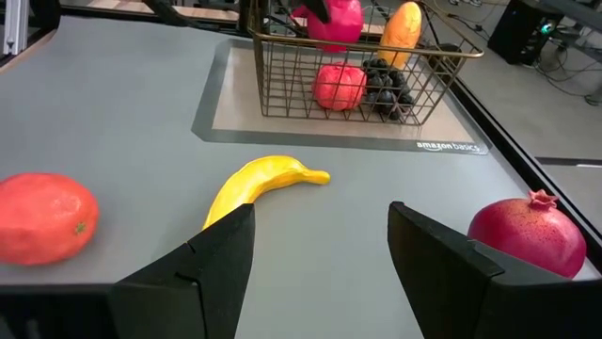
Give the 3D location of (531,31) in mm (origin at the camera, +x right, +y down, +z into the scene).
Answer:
(2052, -1184, 2662)

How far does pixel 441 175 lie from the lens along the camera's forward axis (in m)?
0.377

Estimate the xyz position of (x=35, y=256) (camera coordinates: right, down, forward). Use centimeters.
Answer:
(-19.0, 6.5, 21.8)

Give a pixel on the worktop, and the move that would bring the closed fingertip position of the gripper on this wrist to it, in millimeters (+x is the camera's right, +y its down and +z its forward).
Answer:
[123,85], offset (-265, -136, 330)

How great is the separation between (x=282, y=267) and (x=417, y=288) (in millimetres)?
197

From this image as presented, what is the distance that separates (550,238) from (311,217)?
0.644 feet

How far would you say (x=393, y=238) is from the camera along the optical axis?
10.0 centimetres

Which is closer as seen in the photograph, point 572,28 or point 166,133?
point 166,133

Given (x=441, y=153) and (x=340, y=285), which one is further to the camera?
(x=441, y=153)

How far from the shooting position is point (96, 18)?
58.8 cm

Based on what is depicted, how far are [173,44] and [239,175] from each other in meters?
0.381

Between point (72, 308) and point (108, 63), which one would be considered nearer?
point (72, 308)

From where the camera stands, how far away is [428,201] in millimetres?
344

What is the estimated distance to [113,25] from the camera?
0.574 m

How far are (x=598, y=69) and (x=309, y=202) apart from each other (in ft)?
12.450

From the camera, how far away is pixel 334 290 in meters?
0.258

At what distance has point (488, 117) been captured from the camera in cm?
45.9

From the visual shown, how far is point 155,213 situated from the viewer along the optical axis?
0.293 meters

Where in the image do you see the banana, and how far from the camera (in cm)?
(259, 184), 29.5 cm
